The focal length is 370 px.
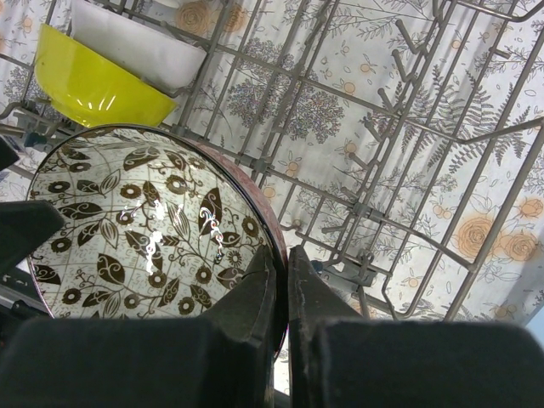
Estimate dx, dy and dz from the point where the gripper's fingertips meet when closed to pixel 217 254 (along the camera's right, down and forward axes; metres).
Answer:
(-0.031, 0.005, 0.034)

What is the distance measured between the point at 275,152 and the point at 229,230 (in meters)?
0.215

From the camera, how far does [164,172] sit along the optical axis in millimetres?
172

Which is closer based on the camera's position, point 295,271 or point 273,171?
point 295,271

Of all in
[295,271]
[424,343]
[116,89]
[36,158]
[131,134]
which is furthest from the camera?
[36,158]

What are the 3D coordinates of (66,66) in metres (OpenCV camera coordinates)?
(-0.147, -0.098, 0.267)

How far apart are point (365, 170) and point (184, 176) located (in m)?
0.238

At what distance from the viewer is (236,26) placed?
0.378 m

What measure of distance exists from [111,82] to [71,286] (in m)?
0.160

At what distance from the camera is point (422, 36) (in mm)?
351

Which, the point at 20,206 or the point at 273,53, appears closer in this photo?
the point at 20,206

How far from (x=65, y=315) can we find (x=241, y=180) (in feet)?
0.352

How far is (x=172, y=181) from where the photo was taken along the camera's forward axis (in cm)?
17.4

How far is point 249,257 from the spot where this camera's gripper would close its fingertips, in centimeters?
3.0

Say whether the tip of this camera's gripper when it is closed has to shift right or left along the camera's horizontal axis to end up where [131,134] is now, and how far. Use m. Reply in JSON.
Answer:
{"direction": "left", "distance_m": 0.059}

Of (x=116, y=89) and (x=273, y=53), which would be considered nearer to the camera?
(x=116, y=89)

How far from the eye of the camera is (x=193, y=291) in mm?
187

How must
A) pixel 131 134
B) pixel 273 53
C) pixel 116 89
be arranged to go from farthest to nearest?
pixel 273 53, pixel 116 89, pixel 131 134

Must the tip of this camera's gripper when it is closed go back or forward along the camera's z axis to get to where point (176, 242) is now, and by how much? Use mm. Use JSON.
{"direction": "forward", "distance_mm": 38}

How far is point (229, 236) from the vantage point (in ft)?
0.586

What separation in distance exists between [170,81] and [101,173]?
164 mm

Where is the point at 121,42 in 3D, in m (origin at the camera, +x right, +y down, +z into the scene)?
(-0.113, -0.121, 0.281)

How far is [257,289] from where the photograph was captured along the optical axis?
9.6 centimetres

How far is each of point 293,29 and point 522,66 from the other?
0.222 meters

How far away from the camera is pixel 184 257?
7.38 inches

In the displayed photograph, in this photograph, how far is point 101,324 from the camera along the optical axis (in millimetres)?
34

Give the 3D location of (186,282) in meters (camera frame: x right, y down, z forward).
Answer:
(-0.043, 0.040, 0.187)
